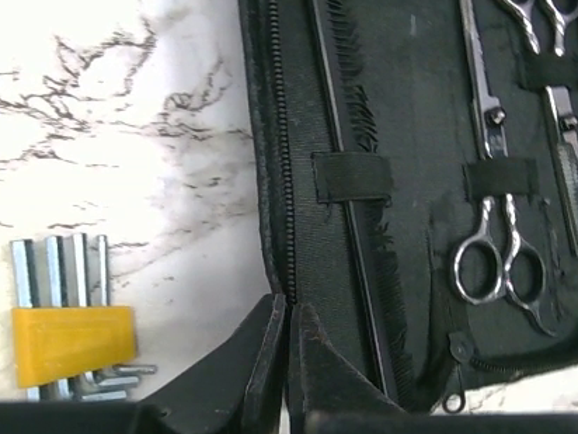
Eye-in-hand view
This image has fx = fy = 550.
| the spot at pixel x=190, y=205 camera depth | 7.4 inches. |
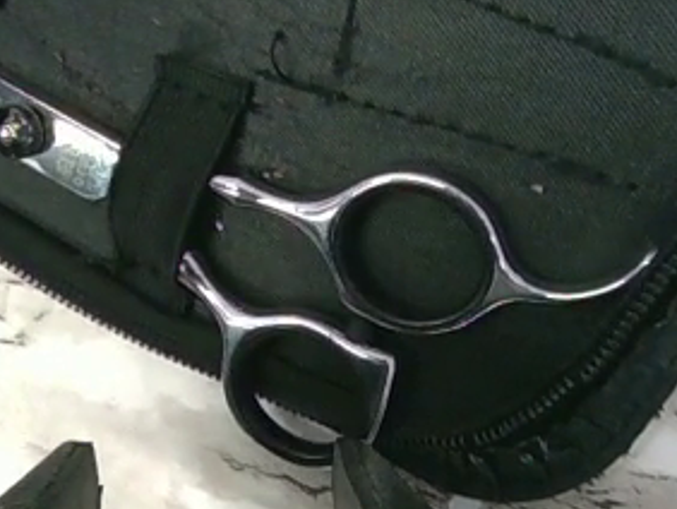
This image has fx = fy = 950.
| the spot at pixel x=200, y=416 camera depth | 6.7 inches. |
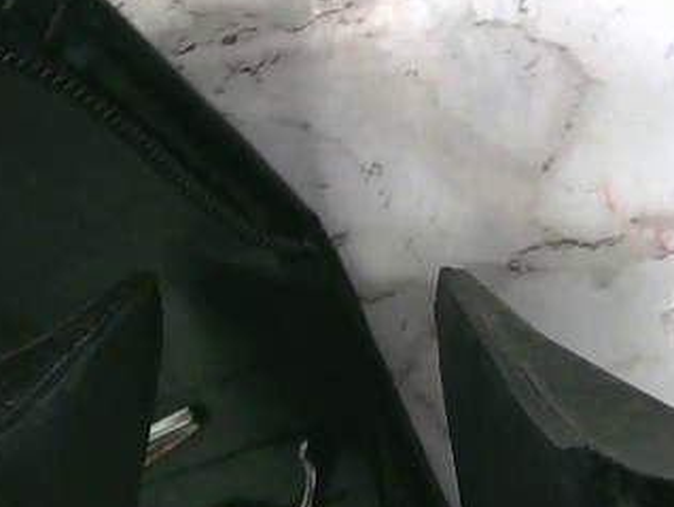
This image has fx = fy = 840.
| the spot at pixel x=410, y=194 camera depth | 6.0 inches. |
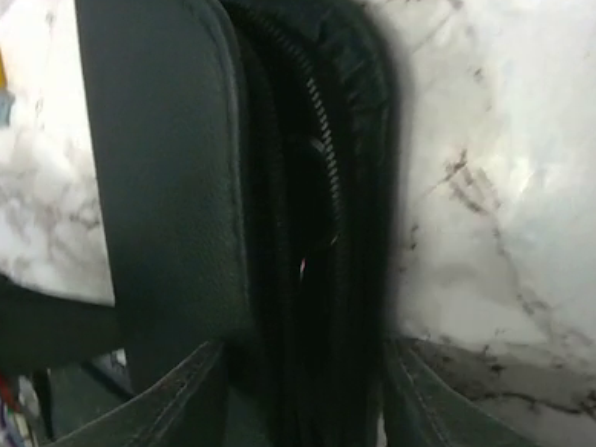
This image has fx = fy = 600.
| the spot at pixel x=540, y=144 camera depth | 4.2 inches. |
